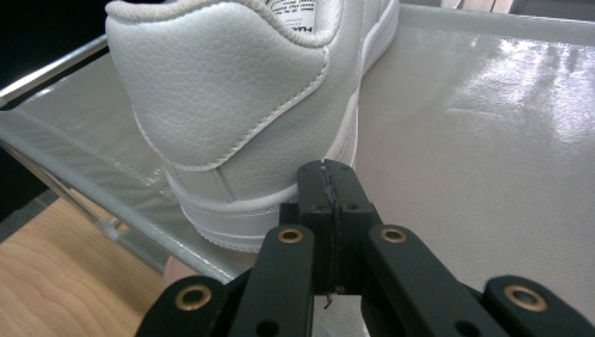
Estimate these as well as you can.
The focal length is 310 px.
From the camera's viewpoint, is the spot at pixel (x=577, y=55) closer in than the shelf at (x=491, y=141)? no
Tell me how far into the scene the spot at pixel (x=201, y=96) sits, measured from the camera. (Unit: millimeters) 97 mm
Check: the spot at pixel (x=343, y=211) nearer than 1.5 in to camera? no
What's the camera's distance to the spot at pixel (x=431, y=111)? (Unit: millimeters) 179 mm
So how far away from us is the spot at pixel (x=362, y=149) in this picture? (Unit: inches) 6.7 in
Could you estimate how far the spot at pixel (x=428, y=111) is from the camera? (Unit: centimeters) 18.0 cm
